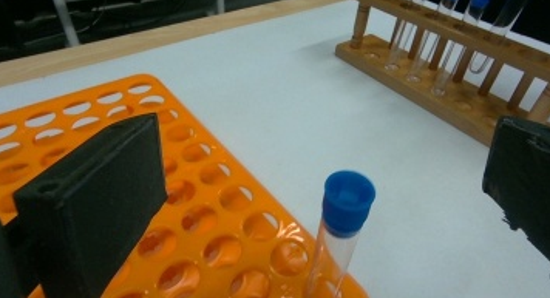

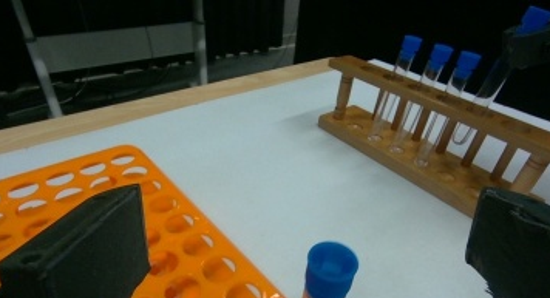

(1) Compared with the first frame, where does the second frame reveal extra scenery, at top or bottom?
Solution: top
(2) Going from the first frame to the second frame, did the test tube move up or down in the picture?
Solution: down
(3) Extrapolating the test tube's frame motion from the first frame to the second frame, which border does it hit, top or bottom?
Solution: bottom
